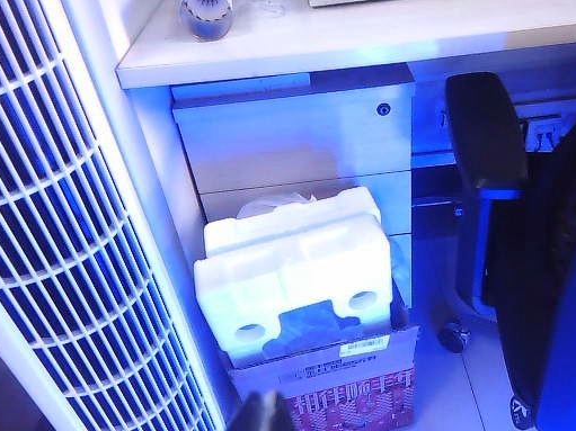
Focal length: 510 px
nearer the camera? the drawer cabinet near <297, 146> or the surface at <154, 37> The nearer one is the surface at <154, 37>.
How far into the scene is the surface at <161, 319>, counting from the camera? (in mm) The camera is 682 millimetres from the surface at <161, 319>.
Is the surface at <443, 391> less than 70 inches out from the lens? yes
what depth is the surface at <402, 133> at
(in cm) 87.8 centimetres or so.
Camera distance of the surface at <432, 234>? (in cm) The camera is 136.4 centimetres from the surface at <432, 234>.
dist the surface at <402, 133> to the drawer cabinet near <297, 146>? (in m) It's about 0.187 metres.
